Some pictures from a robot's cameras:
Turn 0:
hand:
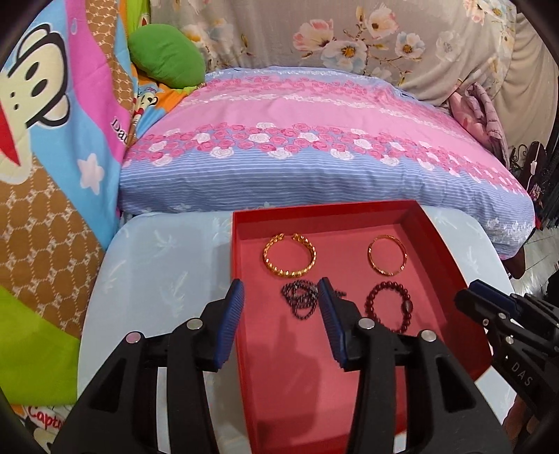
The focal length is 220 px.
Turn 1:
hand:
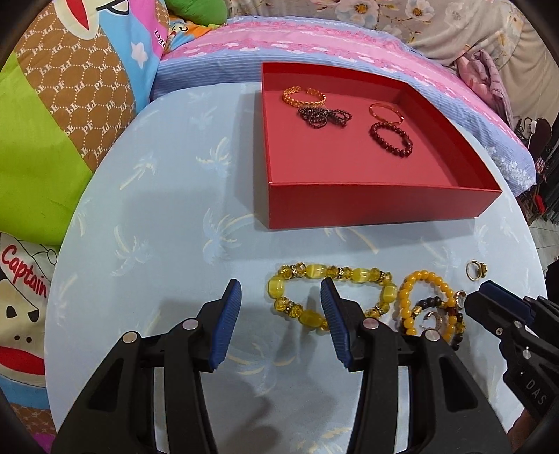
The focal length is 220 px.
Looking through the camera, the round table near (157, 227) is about 15.2 cm away.
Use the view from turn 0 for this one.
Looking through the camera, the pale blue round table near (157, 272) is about 22.4 cm away.
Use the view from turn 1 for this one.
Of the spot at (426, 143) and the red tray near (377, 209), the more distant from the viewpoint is the spot at (426, 143).
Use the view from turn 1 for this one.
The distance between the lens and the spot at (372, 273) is 13.5 cm.
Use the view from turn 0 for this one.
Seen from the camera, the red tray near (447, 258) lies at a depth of 19.5 cm.
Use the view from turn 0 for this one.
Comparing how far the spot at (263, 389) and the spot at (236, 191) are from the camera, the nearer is the spot at (263, 389).
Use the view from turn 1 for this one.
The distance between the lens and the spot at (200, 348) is 6.6 cm.
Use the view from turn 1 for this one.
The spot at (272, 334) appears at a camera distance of 12.0 cm.
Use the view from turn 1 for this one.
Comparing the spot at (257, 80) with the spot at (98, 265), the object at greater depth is the spot at (257, 80).
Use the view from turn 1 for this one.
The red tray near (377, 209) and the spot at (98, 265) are 22.6 cm apart.
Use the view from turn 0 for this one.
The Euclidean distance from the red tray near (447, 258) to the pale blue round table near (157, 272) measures 34.6 cm.
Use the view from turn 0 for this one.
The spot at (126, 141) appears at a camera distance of 30.7 cm.
